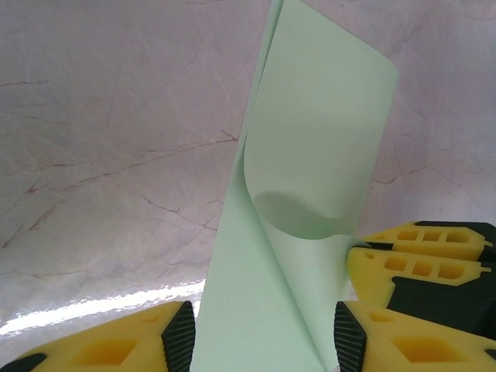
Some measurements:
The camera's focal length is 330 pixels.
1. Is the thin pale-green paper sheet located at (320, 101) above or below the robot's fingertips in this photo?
Above.
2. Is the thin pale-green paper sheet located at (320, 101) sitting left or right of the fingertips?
Right.
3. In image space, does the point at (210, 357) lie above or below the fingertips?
Below.
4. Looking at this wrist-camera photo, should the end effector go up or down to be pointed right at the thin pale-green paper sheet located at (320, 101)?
Up.
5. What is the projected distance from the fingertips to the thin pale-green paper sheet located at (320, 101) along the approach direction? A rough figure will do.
10 cm.
